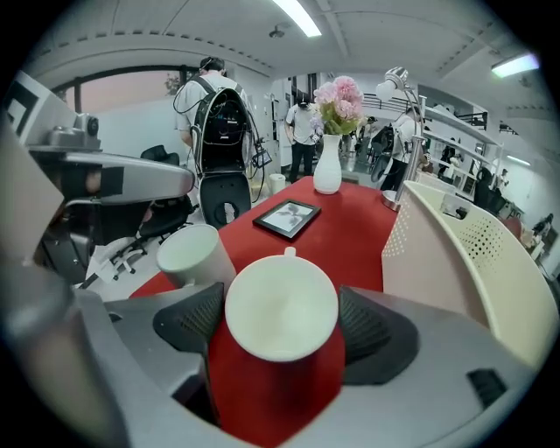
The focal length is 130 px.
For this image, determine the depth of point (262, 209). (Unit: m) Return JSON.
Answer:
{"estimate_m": 0.381}
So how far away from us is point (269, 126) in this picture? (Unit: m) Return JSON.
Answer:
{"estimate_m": 2.434}
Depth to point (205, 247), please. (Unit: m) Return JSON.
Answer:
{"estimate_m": 0.132}
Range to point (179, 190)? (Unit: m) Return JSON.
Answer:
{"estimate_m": 0.093}
